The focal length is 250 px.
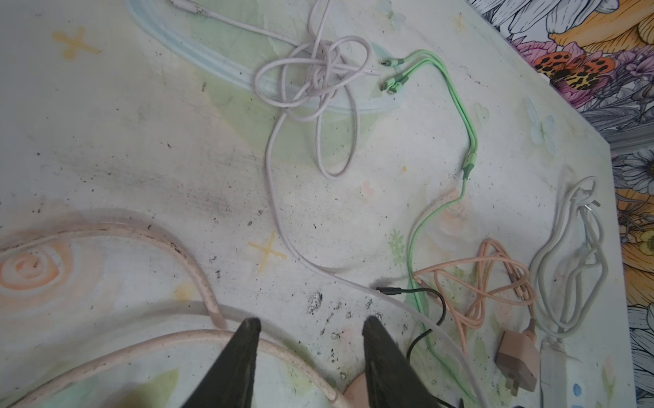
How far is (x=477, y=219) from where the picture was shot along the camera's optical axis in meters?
0.34

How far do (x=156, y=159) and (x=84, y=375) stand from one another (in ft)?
0.41

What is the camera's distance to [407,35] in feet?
1.04

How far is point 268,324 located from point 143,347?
0.08 meters

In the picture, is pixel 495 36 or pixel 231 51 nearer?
pixel 231 51

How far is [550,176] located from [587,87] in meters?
0.28

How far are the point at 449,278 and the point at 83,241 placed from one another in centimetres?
34.0

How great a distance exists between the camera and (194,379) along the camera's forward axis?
0.17m

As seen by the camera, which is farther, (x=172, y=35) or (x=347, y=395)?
(x=347, y=395)

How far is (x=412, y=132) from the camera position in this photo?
300 millimetres

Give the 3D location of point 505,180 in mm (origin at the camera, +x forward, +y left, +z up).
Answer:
(391, -269, 34)

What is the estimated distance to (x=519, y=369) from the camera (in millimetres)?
308

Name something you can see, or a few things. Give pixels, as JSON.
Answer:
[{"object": "thick pink cable", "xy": [197, 274]}]

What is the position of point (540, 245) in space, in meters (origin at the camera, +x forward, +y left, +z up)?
(0.420, -0.340, -0.060)

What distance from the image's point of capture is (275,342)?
0.637ft

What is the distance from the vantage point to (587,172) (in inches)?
21.94

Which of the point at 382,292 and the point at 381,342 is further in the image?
the point at 382,292

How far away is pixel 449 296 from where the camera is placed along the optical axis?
29.9cm
